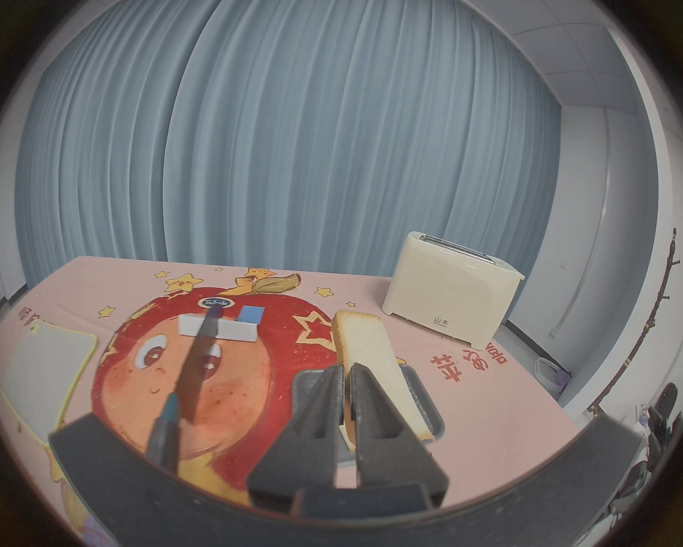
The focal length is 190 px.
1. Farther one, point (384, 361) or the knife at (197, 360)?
The knife at (197, 360)
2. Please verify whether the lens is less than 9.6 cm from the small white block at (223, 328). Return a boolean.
False
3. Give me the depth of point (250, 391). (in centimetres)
17.0 cm
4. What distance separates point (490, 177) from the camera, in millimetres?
990 mm
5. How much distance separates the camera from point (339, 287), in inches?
17.1 in
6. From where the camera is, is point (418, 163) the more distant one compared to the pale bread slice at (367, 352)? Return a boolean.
True
